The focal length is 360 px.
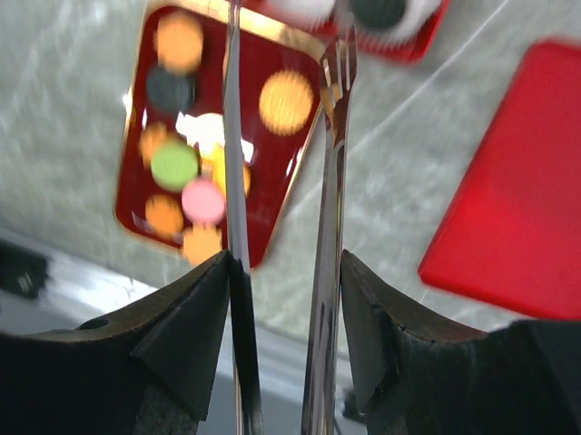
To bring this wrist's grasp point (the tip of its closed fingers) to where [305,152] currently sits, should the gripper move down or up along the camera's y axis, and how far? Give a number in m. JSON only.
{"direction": "up", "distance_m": 0.078}

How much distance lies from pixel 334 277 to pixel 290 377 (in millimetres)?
360

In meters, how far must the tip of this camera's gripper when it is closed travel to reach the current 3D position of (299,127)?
0.20

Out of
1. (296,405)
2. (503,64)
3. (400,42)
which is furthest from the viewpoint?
(296,405)

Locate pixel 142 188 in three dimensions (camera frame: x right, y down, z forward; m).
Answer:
(-0.162, -0.028, 0.374)

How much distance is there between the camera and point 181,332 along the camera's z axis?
8.7cm

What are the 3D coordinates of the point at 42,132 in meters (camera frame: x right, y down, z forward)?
(-0.264, -0.086, 0.366)

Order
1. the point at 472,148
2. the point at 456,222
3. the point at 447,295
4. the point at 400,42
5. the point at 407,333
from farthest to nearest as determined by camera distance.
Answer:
the point at 447,295, the point at 456,222, the point at 472,148, the point at 400,42, the point at 407,333

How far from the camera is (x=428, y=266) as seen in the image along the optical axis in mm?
375

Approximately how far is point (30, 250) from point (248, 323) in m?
0.42

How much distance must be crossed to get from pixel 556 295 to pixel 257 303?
326mm

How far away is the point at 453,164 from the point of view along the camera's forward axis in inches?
13.21

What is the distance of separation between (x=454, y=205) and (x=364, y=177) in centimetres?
9.2

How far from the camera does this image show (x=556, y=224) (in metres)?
0.34

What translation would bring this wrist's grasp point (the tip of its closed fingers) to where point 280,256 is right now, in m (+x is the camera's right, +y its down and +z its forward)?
(-0.013, 0.026, 0.242)

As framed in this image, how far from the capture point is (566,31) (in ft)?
0.94

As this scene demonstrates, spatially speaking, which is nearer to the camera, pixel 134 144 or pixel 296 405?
pixel 134 144

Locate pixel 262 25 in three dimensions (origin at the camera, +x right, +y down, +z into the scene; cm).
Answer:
(-2.9, -16.1, 30.1)

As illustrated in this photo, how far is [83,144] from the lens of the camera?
0.37 metres

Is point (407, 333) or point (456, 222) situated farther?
point (456, 222)

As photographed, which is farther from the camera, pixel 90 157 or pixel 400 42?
pixel 90 157

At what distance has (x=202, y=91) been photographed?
329mm

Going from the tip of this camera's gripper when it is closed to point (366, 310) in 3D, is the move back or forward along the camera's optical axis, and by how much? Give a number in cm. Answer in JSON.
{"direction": "back", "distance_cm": 6.0}

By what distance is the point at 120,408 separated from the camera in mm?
62

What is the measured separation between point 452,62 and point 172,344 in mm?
318

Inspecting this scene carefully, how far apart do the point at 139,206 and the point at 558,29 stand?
417mm

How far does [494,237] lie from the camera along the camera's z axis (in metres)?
0.36
